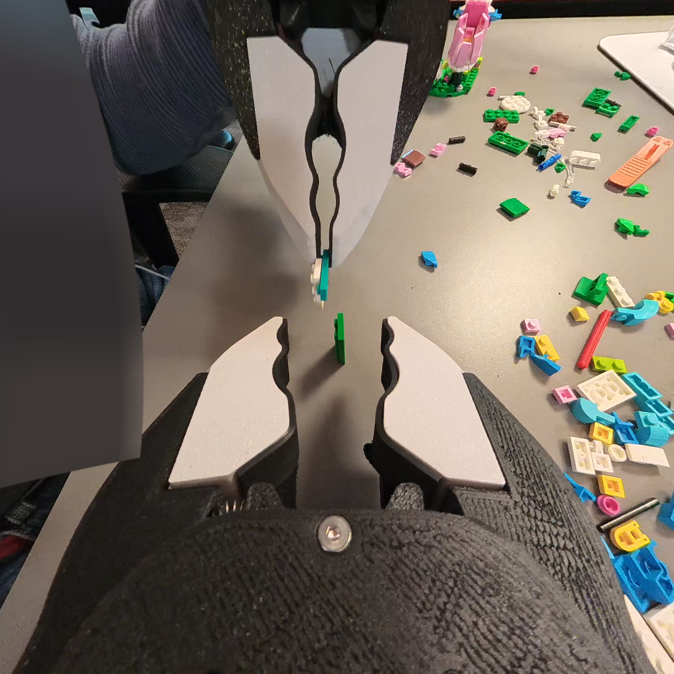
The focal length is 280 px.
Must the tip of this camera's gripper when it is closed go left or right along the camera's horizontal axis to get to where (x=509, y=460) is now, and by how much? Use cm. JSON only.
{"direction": "right", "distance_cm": 4.0}

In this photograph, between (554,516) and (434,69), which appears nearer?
(554,516)

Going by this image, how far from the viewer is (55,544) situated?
0.13 m

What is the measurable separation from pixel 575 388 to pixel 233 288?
0.724 ft

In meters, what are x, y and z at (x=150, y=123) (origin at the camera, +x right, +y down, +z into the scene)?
(-0.154, -0.176, 0.234)

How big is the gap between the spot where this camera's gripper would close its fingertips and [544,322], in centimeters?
13.6

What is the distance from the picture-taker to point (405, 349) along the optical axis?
10.1 centimetres

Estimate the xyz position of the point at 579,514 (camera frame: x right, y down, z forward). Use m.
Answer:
(0.048, 0.035, 0.056)

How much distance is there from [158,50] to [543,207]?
30.2 centimetres

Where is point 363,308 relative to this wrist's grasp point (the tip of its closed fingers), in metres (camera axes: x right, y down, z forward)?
(0.017, -0.009, 0.046)

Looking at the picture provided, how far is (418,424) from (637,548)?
13.4 centimetres

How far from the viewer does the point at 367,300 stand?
0.19 metres

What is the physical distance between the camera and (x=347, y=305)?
0.19 m

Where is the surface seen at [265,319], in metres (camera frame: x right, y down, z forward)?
(-0.048, -0.011, 0.189)

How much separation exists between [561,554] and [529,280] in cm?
18.7

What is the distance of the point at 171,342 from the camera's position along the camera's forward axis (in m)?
0.18

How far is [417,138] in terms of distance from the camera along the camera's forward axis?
28.0cm

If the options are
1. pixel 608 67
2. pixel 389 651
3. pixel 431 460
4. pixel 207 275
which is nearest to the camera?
pixel 389 651

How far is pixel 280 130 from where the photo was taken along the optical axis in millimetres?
123

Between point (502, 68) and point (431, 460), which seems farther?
point (502, 68)

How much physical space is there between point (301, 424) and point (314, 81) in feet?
0.52

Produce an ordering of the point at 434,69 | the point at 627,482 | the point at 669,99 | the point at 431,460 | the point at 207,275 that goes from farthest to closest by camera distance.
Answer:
1. the point at 669,99
2. the point at 207,275
3. the point at 627,482
4. the point at 434,69
5. the point at 431,460

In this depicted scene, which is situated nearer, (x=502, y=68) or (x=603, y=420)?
(x=603, y=420)

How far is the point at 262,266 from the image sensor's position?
8.31 inches

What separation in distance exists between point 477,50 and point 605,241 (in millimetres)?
221

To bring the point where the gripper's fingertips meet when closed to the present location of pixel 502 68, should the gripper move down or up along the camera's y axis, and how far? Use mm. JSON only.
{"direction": "up", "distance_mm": 316}

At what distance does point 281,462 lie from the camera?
7.2 cm
